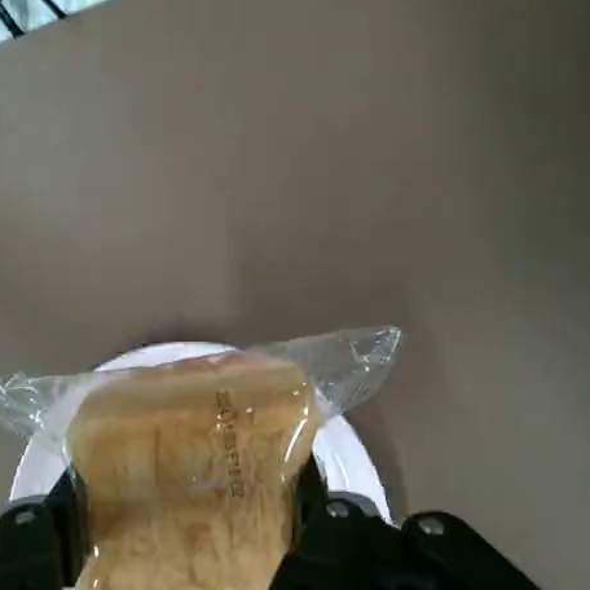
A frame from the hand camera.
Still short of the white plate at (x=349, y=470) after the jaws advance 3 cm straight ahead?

yes

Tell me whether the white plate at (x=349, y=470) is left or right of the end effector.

Right, no doubt.

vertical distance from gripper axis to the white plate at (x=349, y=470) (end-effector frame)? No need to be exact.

Estimate: 4 cm down.

